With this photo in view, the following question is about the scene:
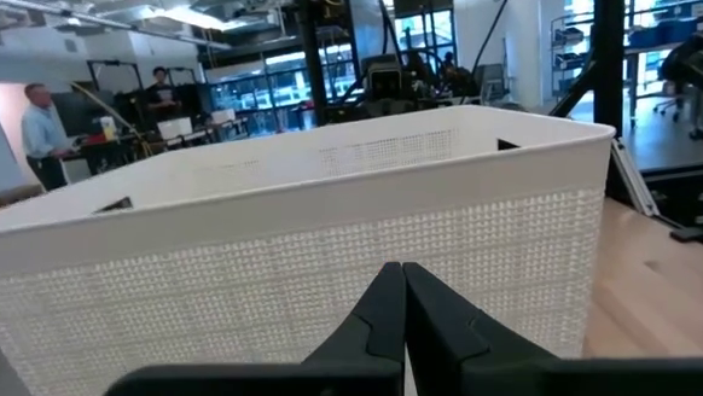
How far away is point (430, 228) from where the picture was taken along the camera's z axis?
0.191 metres

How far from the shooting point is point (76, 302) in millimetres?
207

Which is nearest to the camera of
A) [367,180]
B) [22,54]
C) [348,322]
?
[348,322]

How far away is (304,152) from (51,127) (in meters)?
4.526

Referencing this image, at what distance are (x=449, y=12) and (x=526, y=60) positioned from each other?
4.134 ft

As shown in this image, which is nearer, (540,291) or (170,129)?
(540,291)

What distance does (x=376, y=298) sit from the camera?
0.081 metres

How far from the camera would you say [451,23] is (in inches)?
200.75

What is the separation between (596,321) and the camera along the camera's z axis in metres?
0.376

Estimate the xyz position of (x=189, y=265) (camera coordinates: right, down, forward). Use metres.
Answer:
(-0.082, 0.034, 0.198)

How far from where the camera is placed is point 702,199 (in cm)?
67.8

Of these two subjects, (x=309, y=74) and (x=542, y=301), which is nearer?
(x=542, y=301)

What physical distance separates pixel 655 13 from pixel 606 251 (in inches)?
205.38

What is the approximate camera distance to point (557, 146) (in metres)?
0.179

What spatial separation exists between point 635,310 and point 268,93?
5.525m

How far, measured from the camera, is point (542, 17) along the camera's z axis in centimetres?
513.3

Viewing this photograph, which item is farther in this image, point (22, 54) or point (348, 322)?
point (22, 54)

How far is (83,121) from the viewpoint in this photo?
3.927 metres

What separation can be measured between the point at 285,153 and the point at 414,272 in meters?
0.391

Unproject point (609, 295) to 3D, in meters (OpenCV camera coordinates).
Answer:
(0.281, 0.106, 0.414)

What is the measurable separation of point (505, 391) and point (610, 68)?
763 millimetres

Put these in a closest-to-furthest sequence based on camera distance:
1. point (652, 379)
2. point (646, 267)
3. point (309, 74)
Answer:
1. point (652, 379)
2. point (646, 267)
3. point (309, 74)

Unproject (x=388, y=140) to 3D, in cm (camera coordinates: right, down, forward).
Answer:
(4.4, -6.7, 46.3)
